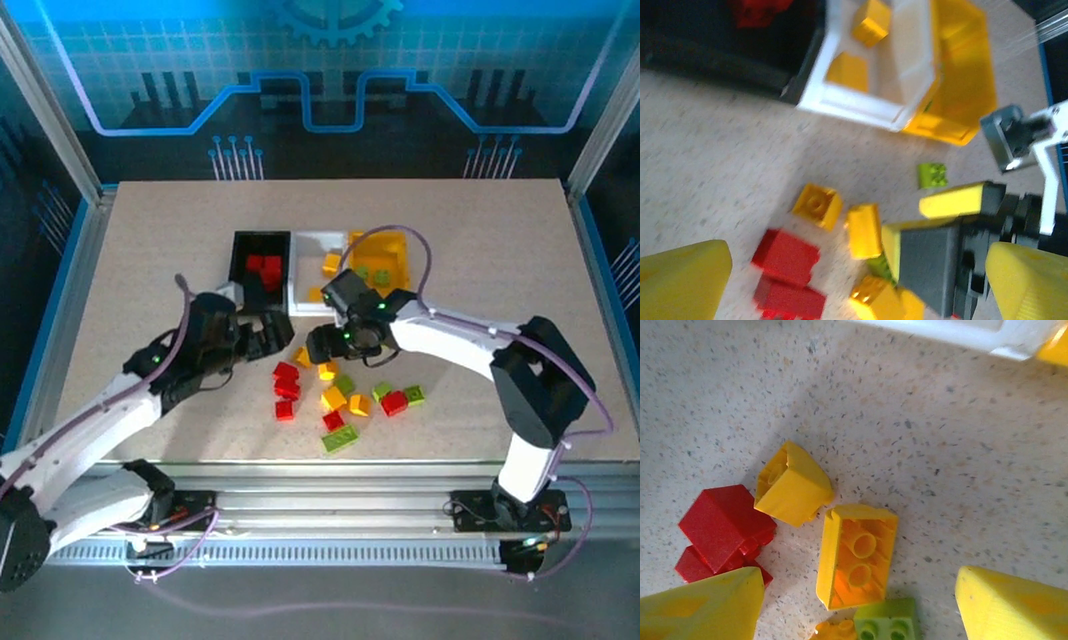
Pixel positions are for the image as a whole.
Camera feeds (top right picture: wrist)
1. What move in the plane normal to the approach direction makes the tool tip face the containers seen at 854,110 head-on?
Go 4 millimetres to the left and 1 millimetre up.
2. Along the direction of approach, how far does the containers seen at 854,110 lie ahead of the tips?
About 178 millimetres along the axis.
